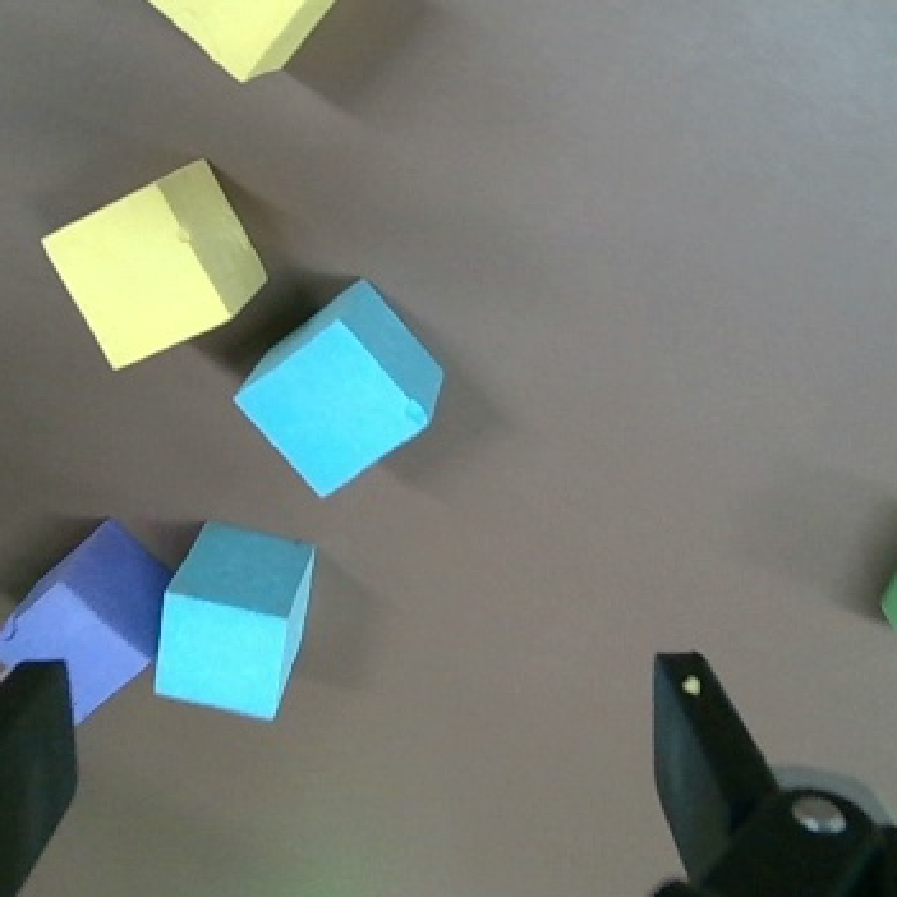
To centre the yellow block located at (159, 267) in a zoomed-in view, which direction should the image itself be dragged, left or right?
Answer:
right
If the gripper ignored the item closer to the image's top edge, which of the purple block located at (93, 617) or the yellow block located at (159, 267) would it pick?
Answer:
the purple block
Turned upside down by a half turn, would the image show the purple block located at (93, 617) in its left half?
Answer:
no
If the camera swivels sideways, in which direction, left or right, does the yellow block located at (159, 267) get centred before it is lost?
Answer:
left
